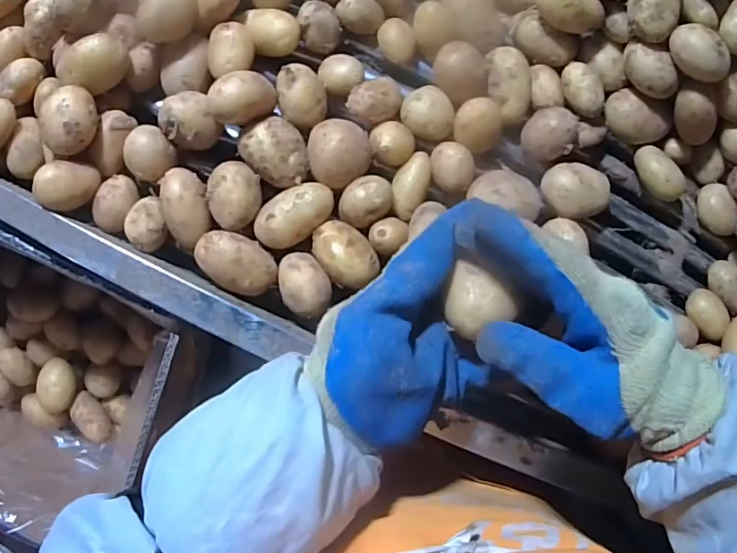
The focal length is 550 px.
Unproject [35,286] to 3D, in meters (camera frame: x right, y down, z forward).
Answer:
(-0.394, 0.010, 0.567)

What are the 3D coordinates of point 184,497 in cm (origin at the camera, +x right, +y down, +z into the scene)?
(-9.4, 11.4, 25.6)

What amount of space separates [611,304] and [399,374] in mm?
116

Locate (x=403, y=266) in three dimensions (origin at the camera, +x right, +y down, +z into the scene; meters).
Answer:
(0.019, -0.005, 0.297)

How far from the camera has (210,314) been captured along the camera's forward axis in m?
0.366

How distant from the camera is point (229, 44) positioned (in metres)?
0.380

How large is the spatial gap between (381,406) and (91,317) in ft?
1.481

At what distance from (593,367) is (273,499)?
0.176m

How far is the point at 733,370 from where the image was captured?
26.6 centimetres

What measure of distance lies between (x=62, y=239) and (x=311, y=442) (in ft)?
0.808

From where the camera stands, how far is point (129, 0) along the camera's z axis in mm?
379

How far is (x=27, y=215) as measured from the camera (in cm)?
35.8

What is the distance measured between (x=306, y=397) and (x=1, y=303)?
0.516 metres

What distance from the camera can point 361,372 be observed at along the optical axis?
0.279 metres

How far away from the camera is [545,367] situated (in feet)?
0.887

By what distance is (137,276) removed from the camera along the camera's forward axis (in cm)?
36.2

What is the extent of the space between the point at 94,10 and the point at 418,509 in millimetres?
443

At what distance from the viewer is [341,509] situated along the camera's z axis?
28.1 cm
